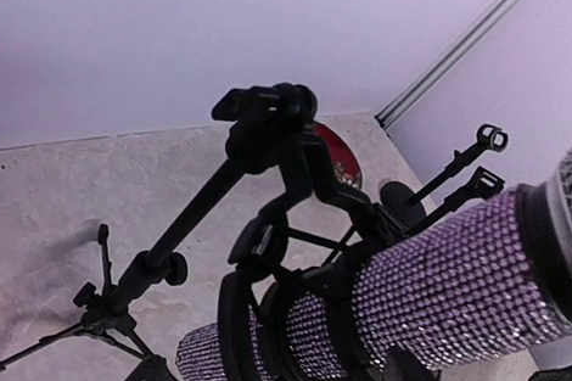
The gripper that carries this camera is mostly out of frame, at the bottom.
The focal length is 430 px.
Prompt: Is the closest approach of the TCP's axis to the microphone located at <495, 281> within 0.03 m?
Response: no

